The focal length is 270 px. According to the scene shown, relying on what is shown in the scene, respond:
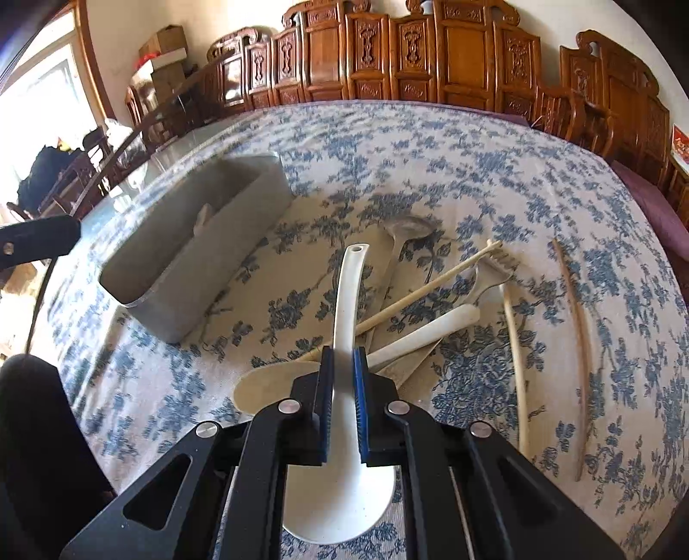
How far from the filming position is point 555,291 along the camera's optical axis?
0.162 metres

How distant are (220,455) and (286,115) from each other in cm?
73.6

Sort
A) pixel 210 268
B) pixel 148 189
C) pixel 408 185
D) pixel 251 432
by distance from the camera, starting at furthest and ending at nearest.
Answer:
pixel 148 189 → pixel 408 185 → pixel 210 268 → pixel 251 432

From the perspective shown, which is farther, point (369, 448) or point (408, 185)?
point (408, 185)

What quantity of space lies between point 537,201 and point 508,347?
0.674 ft

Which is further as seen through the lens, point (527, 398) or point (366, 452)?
point (527, 398)

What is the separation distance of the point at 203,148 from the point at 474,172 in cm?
61.8

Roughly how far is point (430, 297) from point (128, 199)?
26.64 inches

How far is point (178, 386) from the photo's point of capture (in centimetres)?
15.8

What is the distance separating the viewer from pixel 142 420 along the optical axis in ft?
0.461

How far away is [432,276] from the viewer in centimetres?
18.9

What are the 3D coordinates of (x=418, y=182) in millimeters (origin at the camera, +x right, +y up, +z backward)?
(85, 122, -272)

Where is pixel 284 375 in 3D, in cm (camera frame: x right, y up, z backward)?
(-3.3, -4.9, -14.6)

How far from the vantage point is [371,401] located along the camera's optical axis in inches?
3.34

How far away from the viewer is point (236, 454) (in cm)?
6.4

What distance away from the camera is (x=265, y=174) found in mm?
221

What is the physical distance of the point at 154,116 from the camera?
4.017 ft

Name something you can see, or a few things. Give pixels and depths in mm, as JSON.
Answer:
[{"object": "white plastic ladle-shaped spoon", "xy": [345, 302], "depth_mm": 132}]
